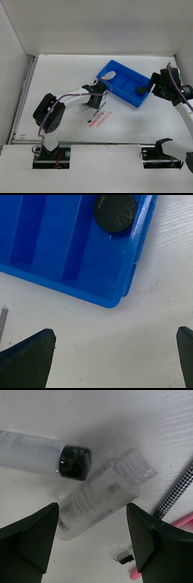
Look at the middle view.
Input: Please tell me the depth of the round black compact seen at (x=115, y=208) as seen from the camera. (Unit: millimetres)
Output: 330 millimetres.
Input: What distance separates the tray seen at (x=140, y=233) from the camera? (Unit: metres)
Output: 0.272 metres.
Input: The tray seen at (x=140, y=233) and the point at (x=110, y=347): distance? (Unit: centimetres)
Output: 19.5 centimetres.
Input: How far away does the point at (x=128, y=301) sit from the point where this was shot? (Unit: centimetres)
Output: 36.8 centimetres.
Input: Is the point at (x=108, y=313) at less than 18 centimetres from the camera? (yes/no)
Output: No.
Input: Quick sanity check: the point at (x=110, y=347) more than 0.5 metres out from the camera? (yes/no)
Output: No.
